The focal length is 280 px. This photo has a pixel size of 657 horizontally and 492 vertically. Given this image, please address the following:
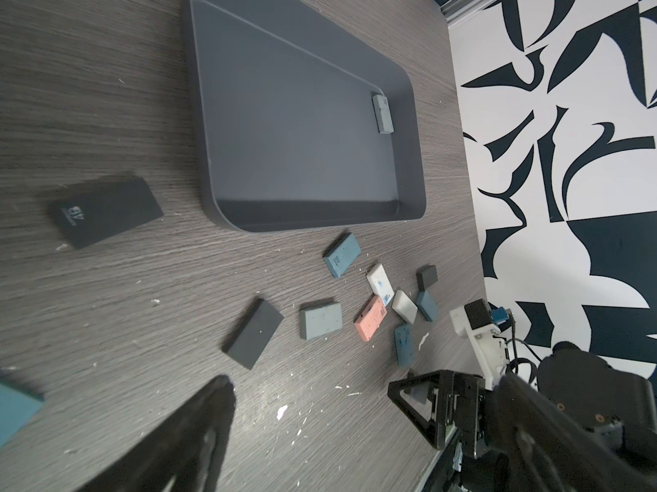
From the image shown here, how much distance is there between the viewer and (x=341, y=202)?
0.308 metres

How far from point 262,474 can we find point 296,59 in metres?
0.352

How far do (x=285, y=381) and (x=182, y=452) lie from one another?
0.599ft

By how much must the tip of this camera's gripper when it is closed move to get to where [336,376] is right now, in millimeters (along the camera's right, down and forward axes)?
(-2, 78, 193)

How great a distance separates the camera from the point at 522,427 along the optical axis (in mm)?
76

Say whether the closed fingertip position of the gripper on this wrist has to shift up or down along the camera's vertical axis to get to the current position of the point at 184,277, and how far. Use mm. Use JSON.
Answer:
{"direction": "up", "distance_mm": 27}

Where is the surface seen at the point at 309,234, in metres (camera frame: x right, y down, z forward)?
(-0.017, -0.012, 0.279)

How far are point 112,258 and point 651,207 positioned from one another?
75.2 cm

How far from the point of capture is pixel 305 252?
275 mm

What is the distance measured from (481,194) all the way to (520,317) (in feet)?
0.961

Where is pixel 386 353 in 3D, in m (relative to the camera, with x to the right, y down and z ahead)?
(0.076, 0.127, 0.346)

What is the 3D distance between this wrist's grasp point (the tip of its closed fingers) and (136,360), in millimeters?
157

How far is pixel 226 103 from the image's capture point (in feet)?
0.758

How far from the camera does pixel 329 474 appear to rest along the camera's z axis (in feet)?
0.904

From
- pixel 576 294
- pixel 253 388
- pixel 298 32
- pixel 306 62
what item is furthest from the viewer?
pixel 576 294

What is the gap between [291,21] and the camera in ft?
0.830

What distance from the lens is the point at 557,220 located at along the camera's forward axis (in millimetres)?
528

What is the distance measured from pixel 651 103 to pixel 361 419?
0.671 meters

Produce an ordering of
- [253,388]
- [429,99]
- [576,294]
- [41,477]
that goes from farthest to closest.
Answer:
[576,294], [429,99], [253,388], [41,477]

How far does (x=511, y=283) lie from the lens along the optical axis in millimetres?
617

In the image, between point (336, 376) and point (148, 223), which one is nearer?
point (148, 223)

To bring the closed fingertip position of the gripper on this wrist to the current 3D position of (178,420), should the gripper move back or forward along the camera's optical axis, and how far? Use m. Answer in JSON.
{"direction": "back", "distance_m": 0.018}

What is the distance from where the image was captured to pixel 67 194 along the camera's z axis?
6.75 inches

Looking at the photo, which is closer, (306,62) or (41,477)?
(41,477)

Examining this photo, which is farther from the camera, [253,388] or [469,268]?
[469,268]

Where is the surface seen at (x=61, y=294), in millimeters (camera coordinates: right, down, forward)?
(-142, 24, 168)

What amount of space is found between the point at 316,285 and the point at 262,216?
0.085m
